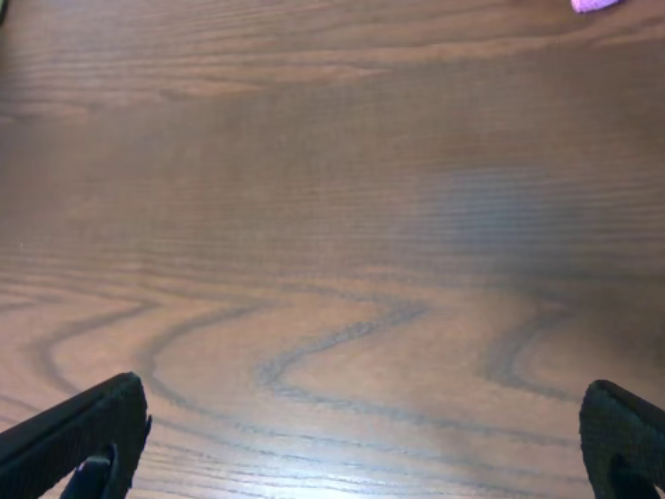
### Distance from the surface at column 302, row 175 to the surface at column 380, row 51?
12 centimeters.

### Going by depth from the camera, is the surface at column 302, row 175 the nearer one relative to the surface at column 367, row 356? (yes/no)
No.

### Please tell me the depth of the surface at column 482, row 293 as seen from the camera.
26 centimeters.

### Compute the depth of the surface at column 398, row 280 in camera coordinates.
28 centimeters.

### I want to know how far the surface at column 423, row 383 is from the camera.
26 centimeters.

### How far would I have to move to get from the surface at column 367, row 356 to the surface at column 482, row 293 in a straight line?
8 centimeters.

